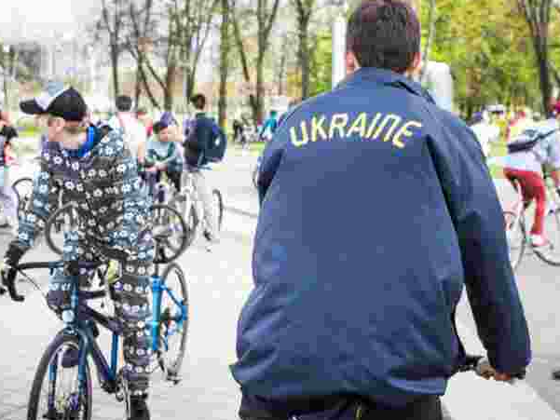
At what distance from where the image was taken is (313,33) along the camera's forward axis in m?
46.7

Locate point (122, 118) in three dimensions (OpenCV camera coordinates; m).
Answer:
(-2.31, -1.34, 12.61)

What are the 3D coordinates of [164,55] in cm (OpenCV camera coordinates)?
(-638, -856, 4742)

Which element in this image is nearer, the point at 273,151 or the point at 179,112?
the point at 273,151

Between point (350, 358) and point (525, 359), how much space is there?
503 mm

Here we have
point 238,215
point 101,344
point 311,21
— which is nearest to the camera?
point 101,344

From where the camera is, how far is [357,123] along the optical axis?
202 centimetres

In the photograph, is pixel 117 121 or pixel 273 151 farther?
pixel 117 121

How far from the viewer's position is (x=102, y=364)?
429 centimetres

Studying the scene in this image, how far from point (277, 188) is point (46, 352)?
2017 mm

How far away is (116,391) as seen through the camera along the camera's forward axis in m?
4.53

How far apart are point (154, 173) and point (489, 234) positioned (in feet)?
35.6

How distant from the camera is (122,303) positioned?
178 inches

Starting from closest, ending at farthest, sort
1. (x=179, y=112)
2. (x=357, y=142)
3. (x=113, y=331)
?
(x=357, y=142)
(x=113, y=331)
(x=179, y=112)

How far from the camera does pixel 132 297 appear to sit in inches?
178

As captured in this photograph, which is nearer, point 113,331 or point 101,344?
point 113,331

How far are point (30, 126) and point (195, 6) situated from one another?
1074 inches

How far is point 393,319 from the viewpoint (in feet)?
6.40

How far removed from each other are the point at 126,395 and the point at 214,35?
43817 mm

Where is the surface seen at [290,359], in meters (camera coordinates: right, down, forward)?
(0.02, 0.35, 1.99)

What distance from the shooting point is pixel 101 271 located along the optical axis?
4363 millimetres

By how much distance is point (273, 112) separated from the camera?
36.3 m

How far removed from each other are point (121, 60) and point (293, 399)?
1977 inches
